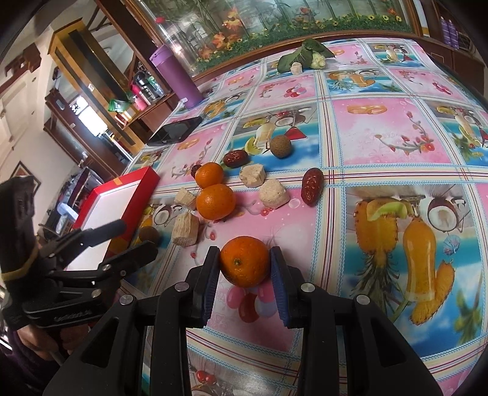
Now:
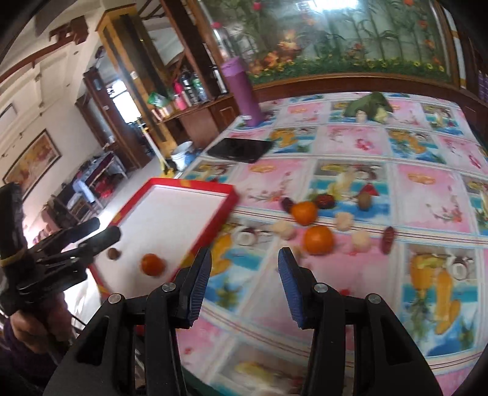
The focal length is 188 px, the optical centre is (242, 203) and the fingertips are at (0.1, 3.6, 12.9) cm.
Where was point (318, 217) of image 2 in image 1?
[229, 178]
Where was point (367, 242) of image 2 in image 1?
[280, 195]
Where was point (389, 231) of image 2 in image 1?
[312, 175]
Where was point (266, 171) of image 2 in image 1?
[190, 145]
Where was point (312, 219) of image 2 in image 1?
[216, 181]
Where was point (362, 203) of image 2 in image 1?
[276, 148]
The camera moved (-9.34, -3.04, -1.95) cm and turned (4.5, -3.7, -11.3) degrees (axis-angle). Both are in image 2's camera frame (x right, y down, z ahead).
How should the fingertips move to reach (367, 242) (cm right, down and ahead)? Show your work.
Same point in image 1: (280, 195)
Lens distortion: too large to triangulate
Estimated depth ≈ 16.0 cm
Right of the camera ≈ 13.0 cm
Down from the camera ≈ 4.1 cm
Offset = (right, down, depth) - fingertips = (13.0, 4.1, 16.0) - (0.1, 3.6, 12.9) = (12.9, 0.5, 3.1) cm
If I closed now, would that point be between the fingertips? no
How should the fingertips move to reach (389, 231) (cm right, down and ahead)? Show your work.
Same point in image 1: (312, 175)
Lens distortion: too large to triangulate
Estimated depth ≈ 15.5 cm
Right of the camera ≈ 15.8 cm
Down from the camera ≈ 3.0 cm
Offset = (right, down, depth) - fingertips = (15.8, 3.0, 15.5) - (0.1, 3.6, 12.9) = (15.7, -0.6, 2.6) cm
If I closed now, would that point be between the fingertips? no
